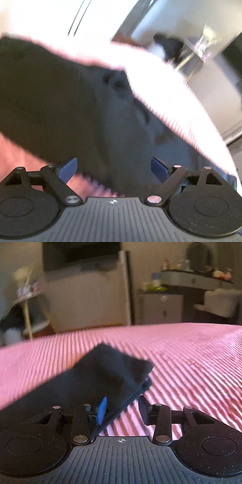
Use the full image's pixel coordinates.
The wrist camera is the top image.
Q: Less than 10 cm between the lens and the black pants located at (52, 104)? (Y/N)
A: N
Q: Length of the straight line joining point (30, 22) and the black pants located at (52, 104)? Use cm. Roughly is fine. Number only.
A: 111
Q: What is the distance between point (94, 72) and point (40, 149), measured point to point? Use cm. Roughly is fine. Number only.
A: 22
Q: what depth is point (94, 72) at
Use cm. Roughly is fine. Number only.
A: 32
